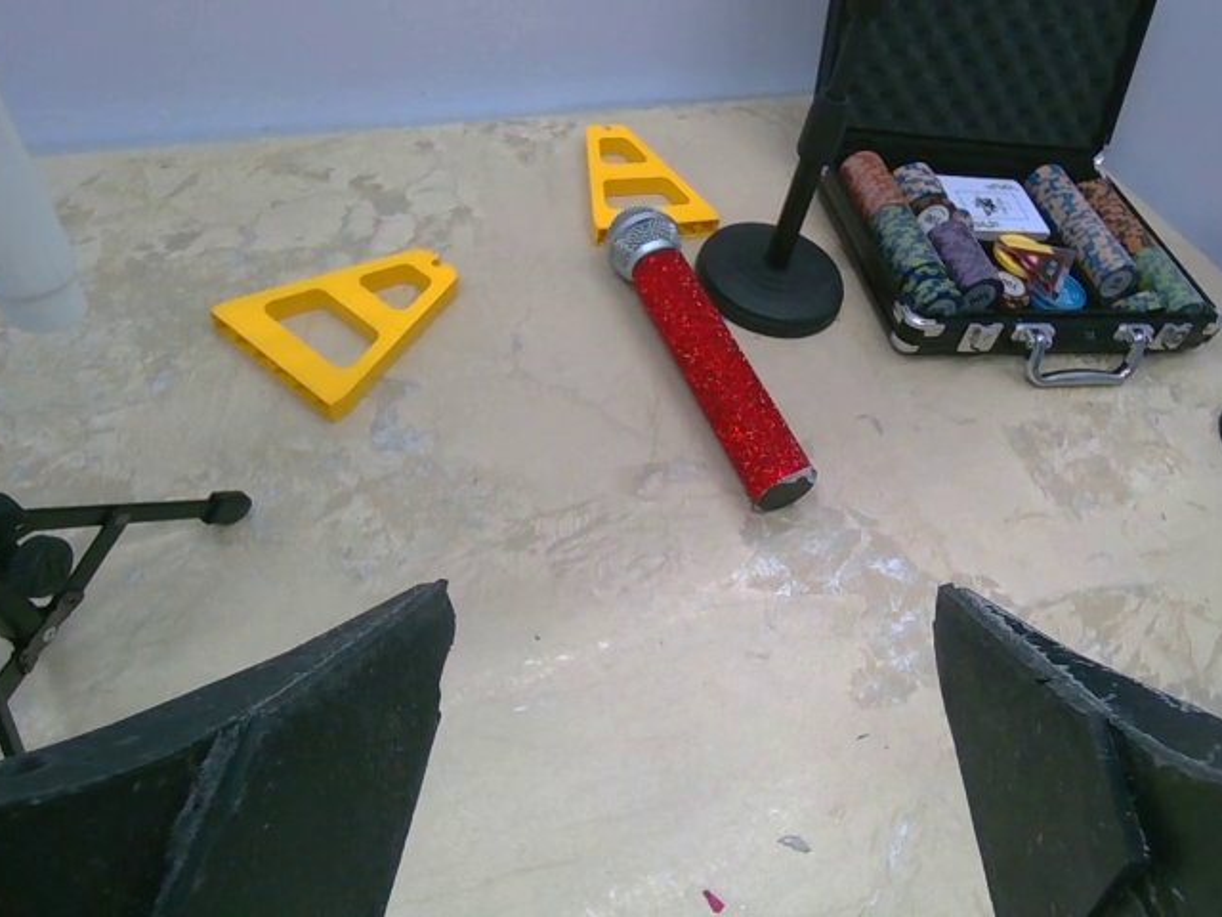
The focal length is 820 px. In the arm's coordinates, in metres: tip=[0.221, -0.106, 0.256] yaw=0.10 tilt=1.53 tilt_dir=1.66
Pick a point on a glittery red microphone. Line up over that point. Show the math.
Glittery red microphone: pixel (772, 463)
Spot straight below the gripper: (576, 896)
Error right in the image ≈ 0.081 m
Error up in the image ≈ 0.213 m
Image right, in the arm's axes = (cos(yaw), sin(yaw)) = (cos(0.10), sin(0.10)) = (0.995, 0.100)
Image up, in the arm's axes = (-sin(yaw), cos(yaw)) = (-0.100, 0.995)
Move = error right * image right + error up * image up = 0.081 * (0.995, 0.100) + 0.213 * (-0.100, 0.995) = (0.059, 0.220) m
Goal = tip + move = (0.221, -0.106) + (0.059, 0.220) = (0.280, 0.114) m
Distance to move = sqrt(0.059^2 + 0.220^2) = 0.228 m
Lined up before the move (within 0.02 m)? 0.228 >= 0.02, so no
